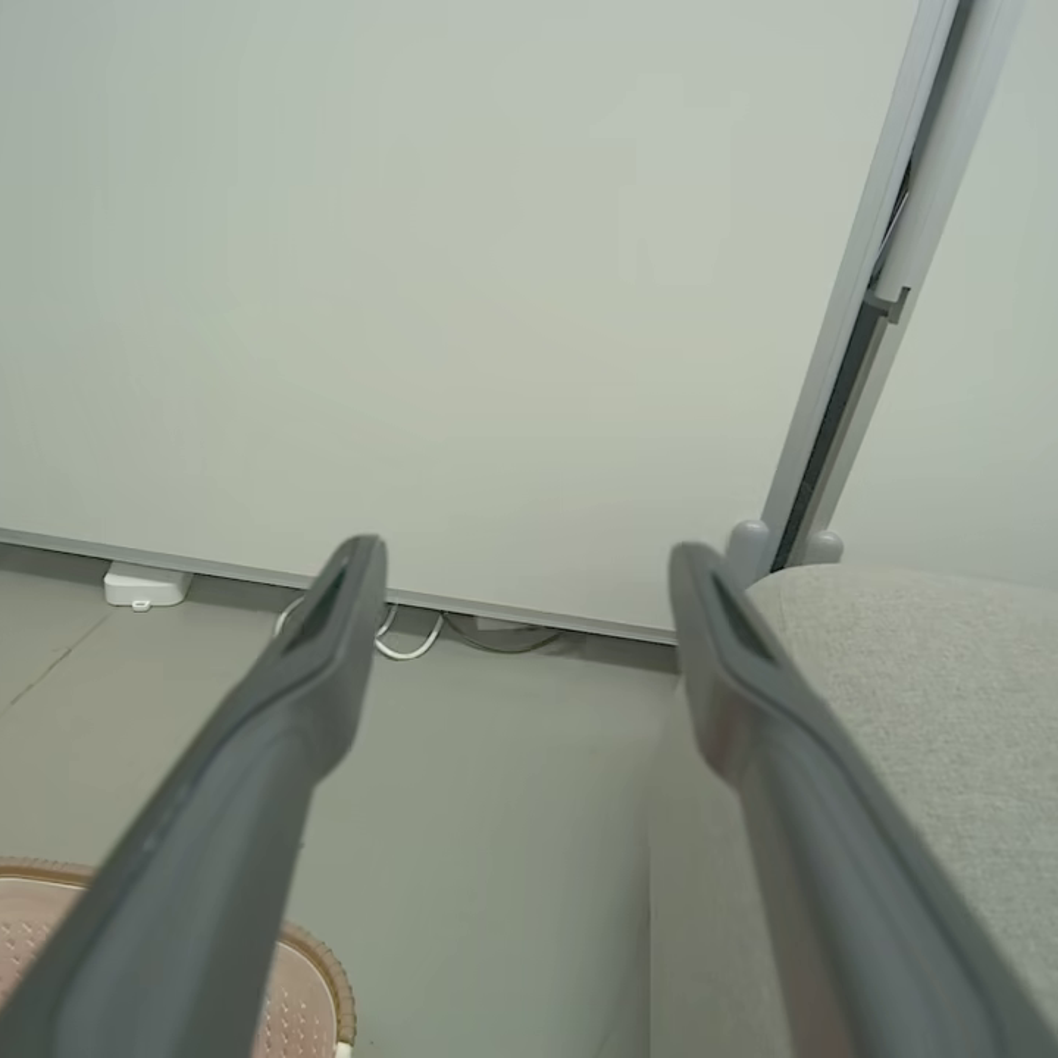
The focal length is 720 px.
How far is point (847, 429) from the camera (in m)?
0.717
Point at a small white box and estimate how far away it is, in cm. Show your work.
Location: (137, 585)
Edges: (103, 582), (184, 595)
Size in pixels = √((184 - 103)² + (595 - 582)²) = 82 px
Real size ≈ 9.8 cm
Depth = focal length · real size / size in pixels = 720 · 9.8 / 82 = 86.0 cm
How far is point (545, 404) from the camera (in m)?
0.731
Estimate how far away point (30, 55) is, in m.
0.613
